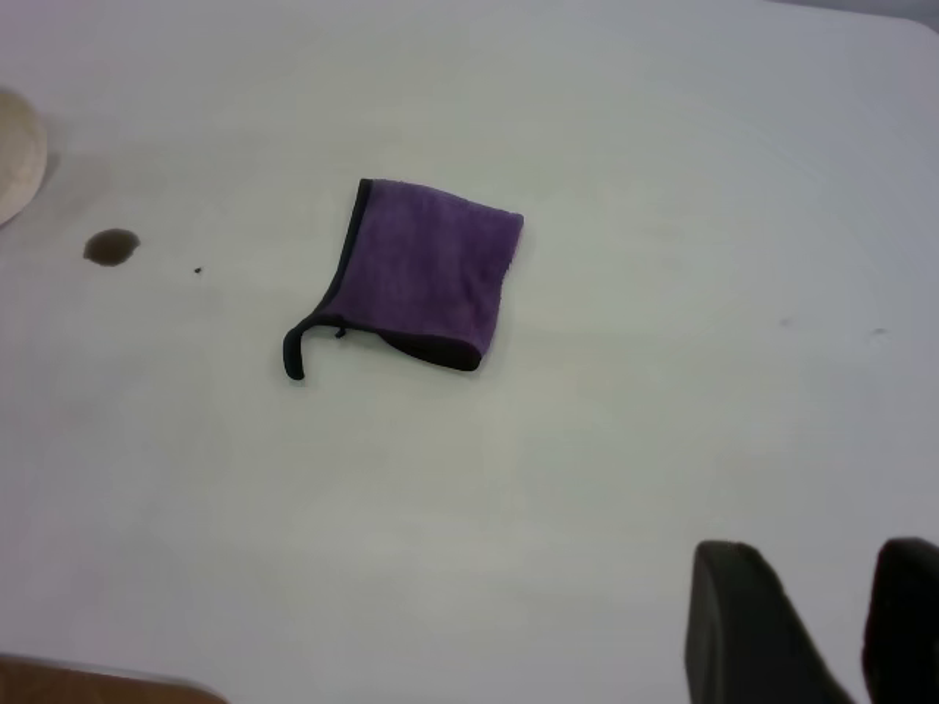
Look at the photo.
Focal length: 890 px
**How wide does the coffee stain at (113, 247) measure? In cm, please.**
around 3.3 cm

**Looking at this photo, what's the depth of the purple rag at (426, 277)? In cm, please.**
around 56.6 cm

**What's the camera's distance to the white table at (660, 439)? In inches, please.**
around 20.6 in

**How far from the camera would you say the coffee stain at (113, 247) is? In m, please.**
around 0.580 m

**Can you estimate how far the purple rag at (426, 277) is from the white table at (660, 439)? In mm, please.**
around 176 mm

